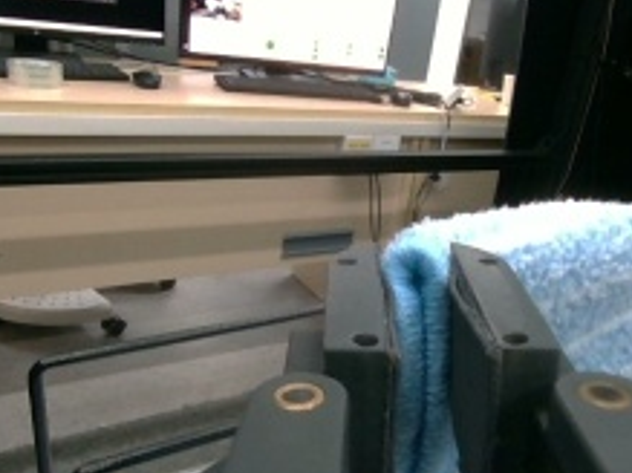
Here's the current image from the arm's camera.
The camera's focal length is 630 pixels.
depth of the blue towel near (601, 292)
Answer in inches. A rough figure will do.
I'd say 5 in.
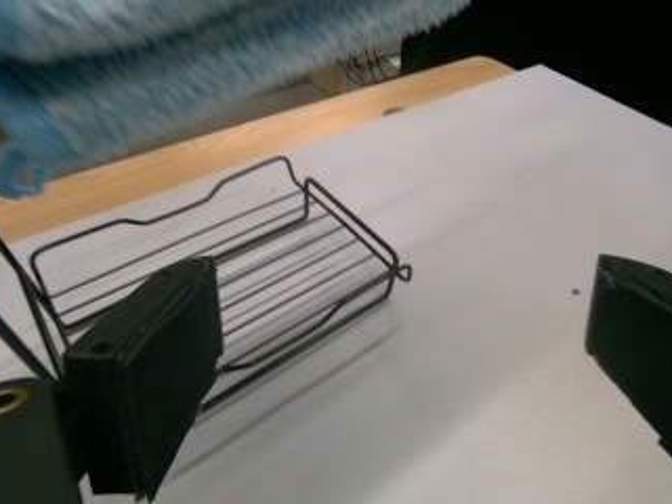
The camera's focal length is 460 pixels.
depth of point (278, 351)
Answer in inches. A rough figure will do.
I'd say 12 in.
